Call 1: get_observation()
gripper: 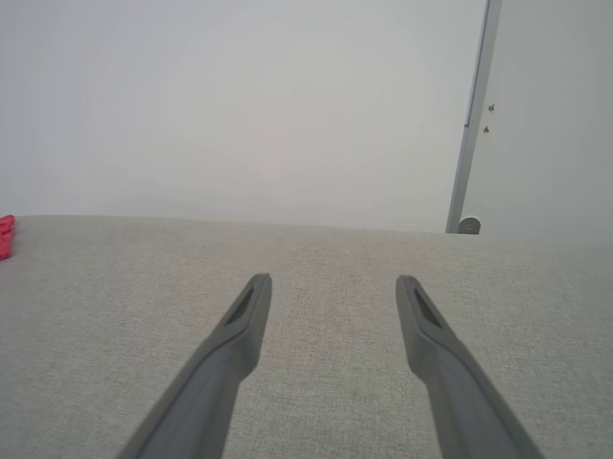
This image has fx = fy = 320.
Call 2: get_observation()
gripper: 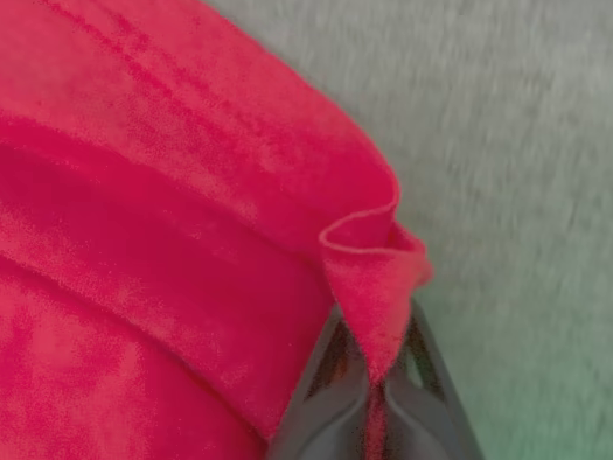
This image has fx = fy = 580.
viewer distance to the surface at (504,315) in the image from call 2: 11cm
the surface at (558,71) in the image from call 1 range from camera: 46cm
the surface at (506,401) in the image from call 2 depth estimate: 11cm
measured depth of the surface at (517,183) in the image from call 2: 11cm
